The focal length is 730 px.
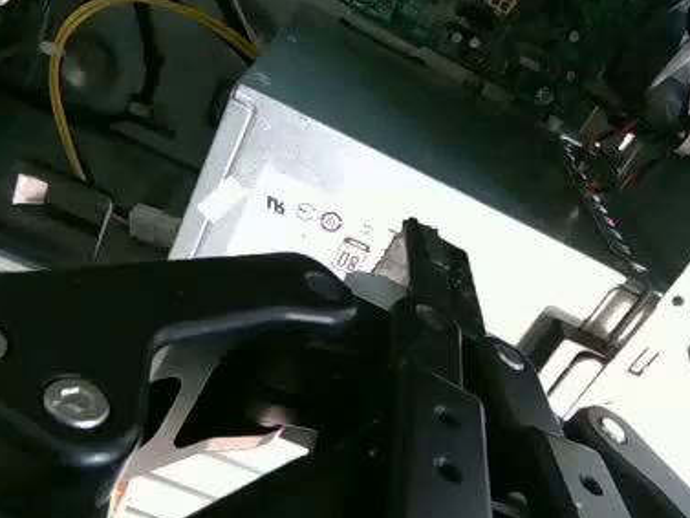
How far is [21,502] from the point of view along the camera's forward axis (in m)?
0.070

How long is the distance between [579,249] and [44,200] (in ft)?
0.550

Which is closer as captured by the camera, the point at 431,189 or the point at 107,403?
the point at 107,403

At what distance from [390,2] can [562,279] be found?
0.165 metres

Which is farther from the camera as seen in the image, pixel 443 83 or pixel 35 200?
pixel 443 83

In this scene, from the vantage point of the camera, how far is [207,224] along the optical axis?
0.740 ft

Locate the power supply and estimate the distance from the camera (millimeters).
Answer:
(339, 156), 213 millimeters

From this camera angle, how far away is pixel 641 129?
293 mm

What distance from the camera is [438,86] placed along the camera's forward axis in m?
0.335

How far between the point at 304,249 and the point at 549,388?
9.1 cm

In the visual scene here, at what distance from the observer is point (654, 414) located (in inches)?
17.36

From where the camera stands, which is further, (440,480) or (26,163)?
(26,163)

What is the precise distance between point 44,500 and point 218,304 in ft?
0.121

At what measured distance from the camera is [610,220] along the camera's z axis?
0.267m

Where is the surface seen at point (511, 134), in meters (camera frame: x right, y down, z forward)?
(0.072, -0.053, 0.316)

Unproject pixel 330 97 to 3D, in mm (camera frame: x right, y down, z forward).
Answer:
(-4, -51, 234)

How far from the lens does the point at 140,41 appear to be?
353 millimetres

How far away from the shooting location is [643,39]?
26.9 centimetres
